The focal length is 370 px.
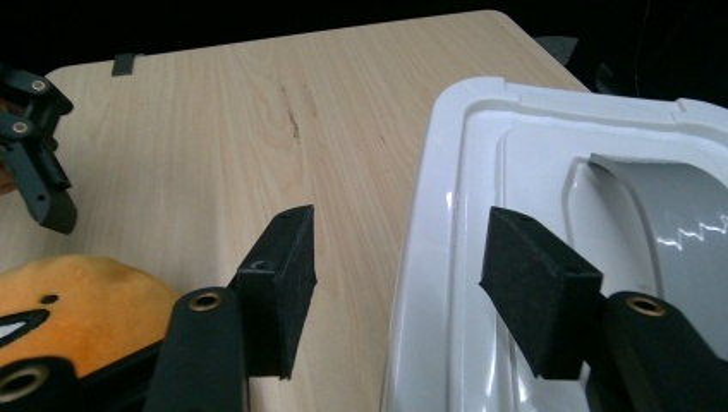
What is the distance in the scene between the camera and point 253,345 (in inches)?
2.87

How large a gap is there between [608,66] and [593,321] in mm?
1675

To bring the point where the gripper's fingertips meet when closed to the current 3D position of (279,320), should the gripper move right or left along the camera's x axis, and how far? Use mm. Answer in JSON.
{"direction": "left", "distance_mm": 25}

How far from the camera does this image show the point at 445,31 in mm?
509

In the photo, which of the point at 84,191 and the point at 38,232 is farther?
the point at 84,191

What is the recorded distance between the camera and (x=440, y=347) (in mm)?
117

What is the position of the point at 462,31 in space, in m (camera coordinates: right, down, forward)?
(0.136, -0.239, 0.510)

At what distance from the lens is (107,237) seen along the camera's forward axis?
0.299 metres

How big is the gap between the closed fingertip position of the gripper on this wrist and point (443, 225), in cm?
3.9

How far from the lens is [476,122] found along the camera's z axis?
19.0 cm

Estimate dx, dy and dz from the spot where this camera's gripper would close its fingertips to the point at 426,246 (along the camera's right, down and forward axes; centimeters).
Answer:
(1.5, 0.9, 2.7)

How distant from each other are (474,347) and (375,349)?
0.140 metres

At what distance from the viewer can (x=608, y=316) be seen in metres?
0.065

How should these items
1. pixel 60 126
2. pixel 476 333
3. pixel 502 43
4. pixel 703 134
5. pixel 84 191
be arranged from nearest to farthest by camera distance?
pixel 476 333, pixel 703 134, pixel 84 191, pixel 60 126, pixel 502 43

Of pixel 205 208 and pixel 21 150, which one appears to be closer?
pixel 21 150

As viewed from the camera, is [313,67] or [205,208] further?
[313,67]

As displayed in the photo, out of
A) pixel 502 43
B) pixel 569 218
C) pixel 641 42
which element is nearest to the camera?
pixel 569 218

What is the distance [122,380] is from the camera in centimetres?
6.1

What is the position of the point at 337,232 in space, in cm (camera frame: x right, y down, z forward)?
(-2.1, 2.2, 30.4)

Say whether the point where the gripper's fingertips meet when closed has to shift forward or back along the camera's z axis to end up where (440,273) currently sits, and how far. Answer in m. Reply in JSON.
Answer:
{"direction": "forward", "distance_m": 0.020}

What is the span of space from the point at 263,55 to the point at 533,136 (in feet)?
1.246

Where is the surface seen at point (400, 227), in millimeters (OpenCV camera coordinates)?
(31, 18, 309)

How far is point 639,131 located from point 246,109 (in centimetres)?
34.7

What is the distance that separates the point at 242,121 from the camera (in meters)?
0.388

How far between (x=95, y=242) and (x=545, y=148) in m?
0.329

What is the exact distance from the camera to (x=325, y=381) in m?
0.235

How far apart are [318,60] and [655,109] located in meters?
0.361
